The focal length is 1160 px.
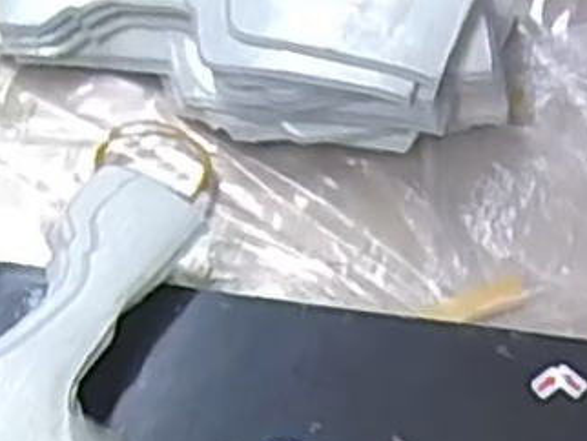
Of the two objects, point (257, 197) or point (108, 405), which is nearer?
point (108, 405)

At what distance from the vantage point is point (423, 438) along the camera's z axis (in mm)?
390

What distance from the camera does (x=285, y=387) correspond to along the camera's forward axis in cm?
40.3

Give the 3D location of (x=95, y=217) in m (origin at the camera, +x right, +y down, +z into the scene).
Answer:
(-0.072, -0.001, 0.419)

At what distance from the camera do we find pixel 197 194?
1.537ft

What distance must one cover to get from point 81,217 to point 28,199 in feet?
0.21

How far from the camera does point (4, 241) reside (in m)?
0.47

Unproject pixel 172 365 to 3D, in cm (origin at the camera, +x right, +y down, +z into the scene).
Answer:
(-4.2, 5.0, 40.7)

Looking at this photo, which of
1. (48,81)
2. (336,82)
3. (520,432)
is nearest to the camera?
(520,432)

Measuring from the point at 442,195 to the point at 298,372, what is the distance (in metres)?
0.10

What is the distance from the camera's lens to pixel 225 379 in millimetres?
404

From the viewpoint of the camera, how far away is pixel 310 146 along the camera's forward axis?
47.6 cm

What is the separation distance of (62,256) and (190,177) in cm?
7.8

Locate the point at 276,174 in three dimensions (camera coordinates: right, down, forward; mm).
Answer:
(-7, -19, 476)

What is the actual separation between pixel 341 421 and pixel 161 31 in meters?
0.20

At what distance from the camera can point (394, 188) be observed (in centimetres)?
46.5

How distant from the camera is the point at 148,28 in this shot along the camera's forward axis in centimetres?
49.8

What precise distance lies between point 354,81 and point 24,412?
0.566ft

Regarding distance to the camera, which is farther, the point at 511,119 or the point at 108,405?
the point at 511,119

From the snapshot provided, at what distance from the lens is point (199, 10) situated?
0.47 meters

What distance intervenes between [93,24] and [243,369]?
0.18 metres

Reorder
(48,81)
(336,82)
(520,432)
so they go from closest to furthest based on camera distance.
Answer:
(520,432) → (336,82) → (48,81)
